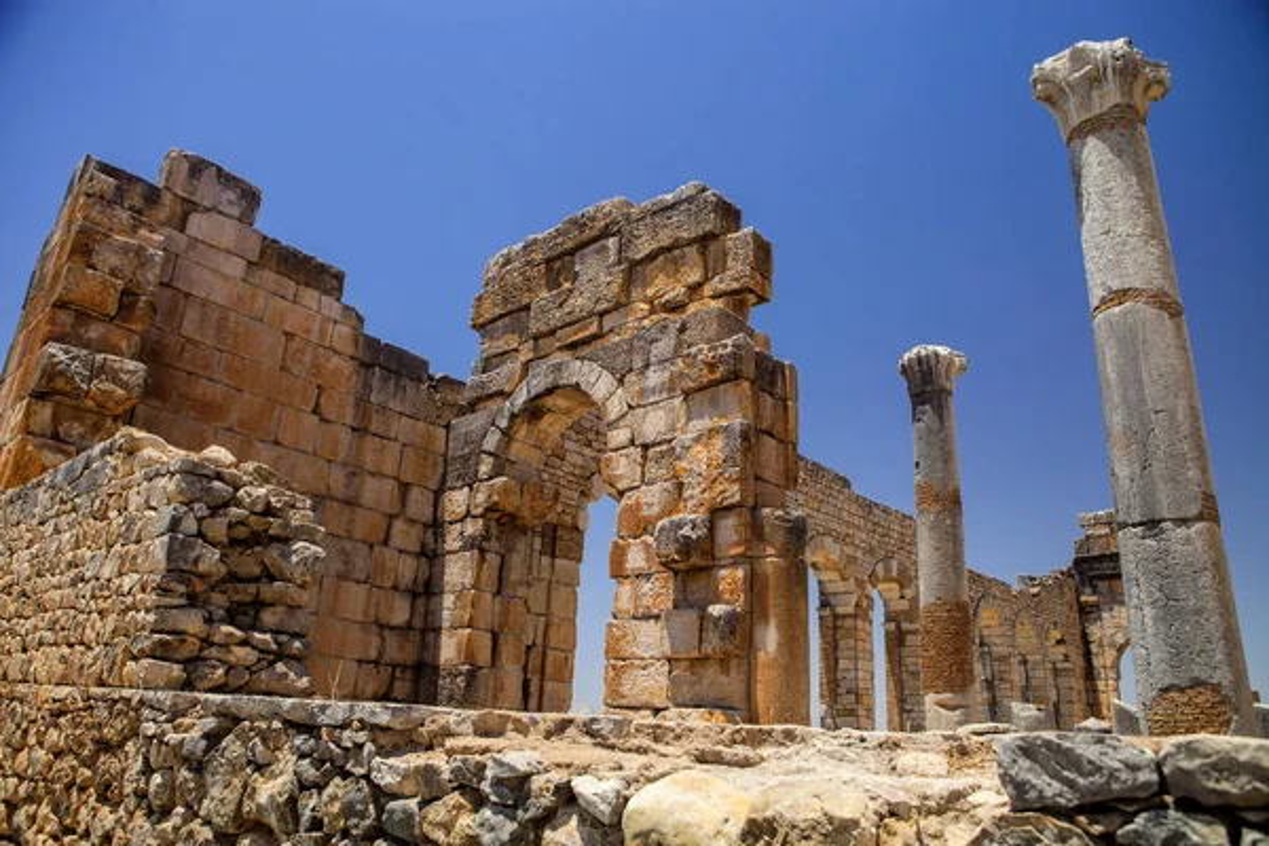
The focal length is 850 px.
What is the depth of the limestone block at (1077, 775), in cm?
173.3
